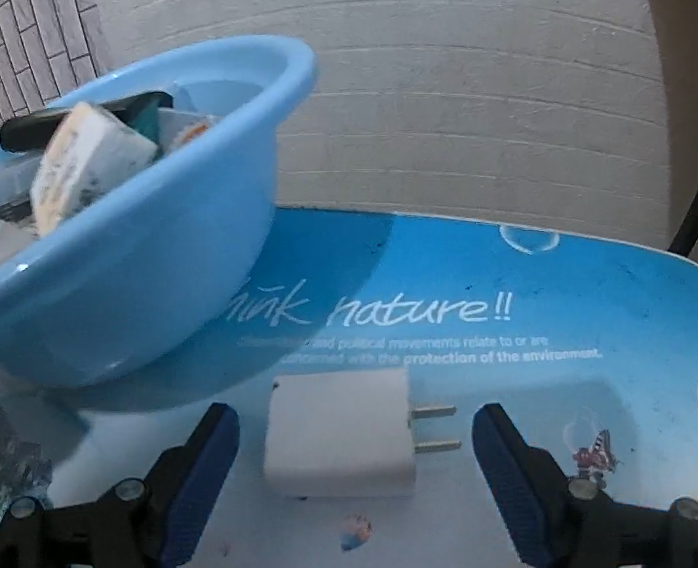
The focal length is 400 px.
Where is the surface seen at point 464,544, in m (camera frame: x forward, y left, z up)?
(0.104, -0.036, -0.082)

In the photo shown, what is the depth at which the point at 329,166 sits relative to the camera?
71.7cm

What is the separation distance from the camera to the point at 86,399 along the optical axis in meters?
0.15

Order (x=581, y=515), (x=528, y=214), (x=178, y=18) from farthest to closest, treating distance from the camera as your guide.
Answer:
(x=528, y=214) → (x=178, y=18) → (x=581, y=515)

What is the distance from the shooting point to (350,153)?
0.69 meters

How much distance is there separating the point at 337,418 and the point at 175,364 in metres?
0.09

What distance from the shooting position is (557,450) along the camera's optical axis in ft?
0.40

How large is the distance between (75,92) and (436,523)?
0.34 metres

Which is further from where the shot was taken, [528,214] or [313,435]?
[528,214]

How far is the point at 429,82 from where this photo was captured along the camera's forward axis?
55.9 centimetres

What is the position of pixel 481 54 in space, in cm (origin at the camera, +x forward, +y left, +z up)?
(50.3, -19.3, 34.2)

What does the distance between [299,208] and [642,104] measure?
60.1cm

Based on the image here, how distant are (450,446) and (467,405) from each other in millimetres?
18

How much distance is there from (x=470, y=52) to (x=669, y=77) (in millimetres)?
332

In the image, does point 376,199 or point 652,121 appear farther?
point 376,199

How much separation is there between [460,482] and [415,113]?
0.60 metres

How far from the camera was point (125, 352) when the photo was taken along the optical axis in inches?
5.35

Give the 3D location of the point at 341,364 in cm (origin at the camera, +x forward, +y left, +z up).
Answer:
(15.8, 0.3, -3.2)

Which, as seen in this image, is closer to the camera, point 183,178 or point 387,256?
point 183,178

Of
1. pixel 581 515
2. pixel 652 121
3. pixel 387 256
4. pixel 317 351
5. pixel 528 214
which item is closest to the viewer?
pixel 581 515

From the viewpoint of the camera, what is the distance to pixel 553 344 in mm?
153

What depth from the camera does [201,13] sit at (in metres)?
0.52

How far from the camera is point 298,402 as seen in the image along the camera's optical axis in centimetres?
11.9
